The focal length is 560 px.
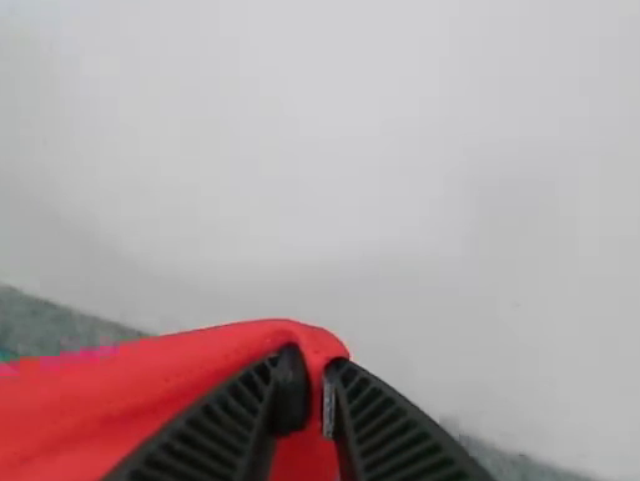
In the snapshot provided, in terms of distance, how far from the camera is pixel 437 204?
0.884ft

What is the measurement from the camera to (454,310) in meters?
0.315

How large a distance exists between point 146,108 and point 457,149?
0.145m

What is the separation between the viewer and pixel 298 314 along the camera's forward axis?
0.346 m

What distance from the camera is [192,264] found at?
0.337 m

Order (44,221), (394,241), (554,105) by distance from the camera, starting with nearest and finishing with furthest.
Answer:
(554,105) → (394,241) → (44,221)

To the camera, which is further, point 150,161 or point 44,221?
point 44,221

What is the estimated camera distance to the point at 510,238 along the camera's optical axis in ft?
0.895

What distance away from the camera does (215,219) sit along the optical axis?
1.012 feet

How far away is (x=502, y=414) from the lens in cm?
36.8

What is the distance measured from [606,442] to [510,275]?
0.552 ft

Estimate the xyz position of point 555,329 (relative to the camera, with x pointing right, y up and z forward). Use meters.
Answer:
(0.132, -0.050, 0.308)

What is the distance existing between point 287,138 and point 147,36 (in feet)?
0.234

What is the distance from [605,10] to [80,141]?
243 millimetres

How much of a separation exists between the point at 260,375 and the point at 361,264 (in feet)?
0.633

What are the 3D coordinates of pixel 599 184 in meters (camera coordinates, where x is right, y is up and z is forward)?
(0.123, 0.025, 0.243)

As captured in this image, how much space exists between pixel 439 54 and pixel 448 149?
1.72 inches

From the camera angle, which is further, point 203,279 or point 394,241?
point 203,279

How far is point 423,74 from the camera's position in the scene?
22.8 cm

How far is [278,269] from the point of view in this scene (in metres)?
0.324

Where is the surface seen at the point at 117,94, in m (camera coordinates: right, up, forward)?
(-0.093, 0.067, 0.268)

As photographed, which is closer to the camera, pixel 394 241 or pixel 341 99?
pixel 341 99

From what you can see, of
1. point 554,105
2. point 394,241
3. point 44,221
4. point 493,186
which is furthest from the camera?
point 44,221
